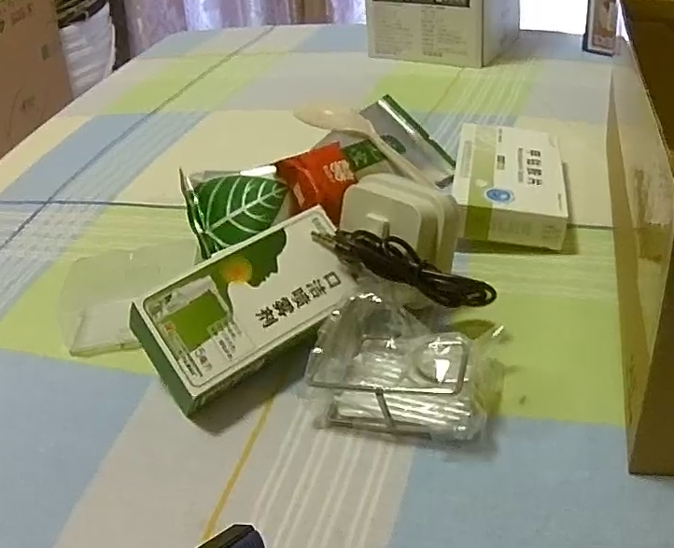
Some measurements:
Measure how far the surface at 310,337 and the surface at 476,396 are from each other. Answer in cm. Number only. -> 10.0
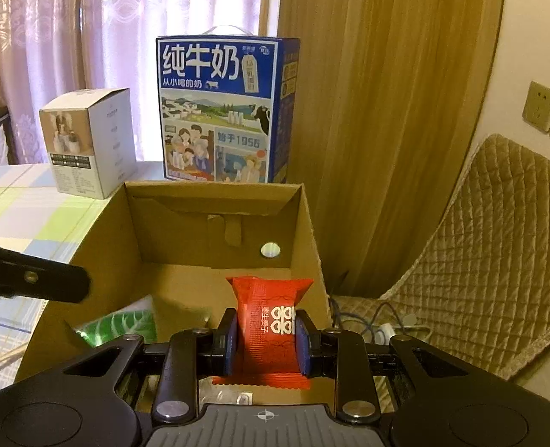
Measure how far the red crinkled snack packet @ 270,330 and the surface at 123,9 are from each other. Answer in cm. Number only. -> 146.8
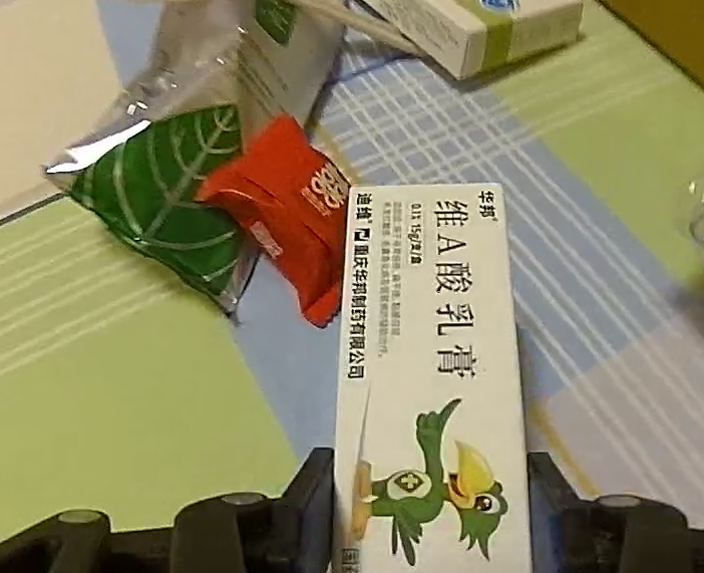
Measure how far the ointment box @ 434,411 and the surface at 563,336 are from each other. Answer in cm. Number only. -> 10.9
